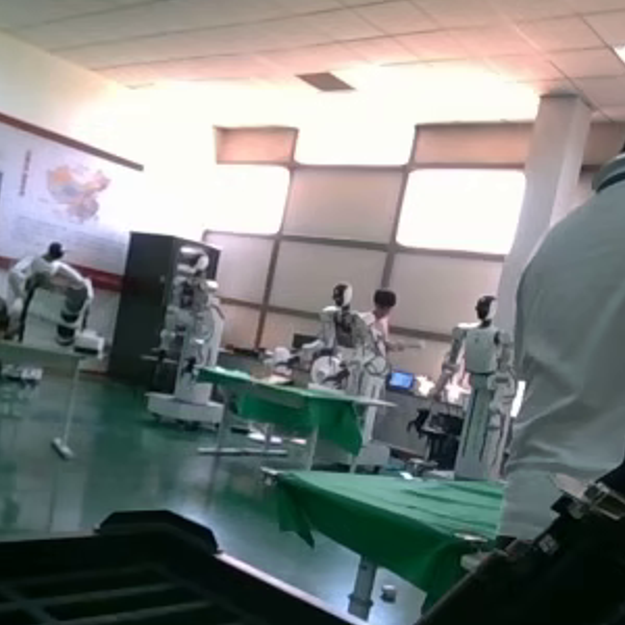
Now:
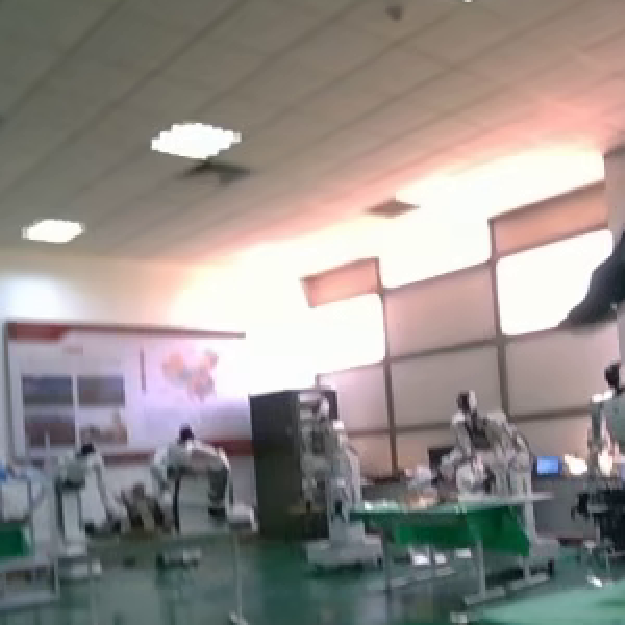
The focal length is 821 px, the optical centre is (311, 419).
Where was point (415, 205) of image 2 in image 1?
[350, 86]
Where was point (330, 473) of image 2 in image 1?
[191, 329]
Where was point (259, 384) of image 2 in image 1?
[144, 222]
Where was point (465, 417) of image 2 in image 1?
[336, 309]
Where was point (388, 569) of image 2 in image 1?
[223, 436]
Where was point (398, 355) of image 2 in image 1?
[291, 234]
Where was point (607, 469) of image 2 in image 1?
[452, 397]
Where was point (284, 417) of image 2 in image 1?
[161, 263]
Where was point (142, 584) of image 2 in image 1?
out of view
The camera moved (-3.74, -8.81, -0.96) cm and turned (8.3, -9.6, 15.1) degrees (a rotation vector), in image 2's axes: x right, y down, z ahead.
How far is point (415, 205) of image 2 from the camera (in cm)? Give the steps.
Same point in image 1: (350, 86)
Lens distortion: small
Without the rotation = (350, 86) rotated by (-8.3, 9.6, -15.1) degrees = (413, 197)
Disparity in y = 197 - 205 = -8 px, too small to triangulate
Depth by eye ≈ 774.3 cm
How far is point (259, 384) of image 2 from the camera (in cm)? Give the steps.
Same point in image 1: (144, 222)
Lens distortion: small
Without the rotation = (144, 222) rotated by (-8.3, 9.6, -15.1) degrees = (256, 377)
Disparity in y = 377 - 384 = -7 px, too small to triangulate
Depth by eye ≈ 880.3 cm
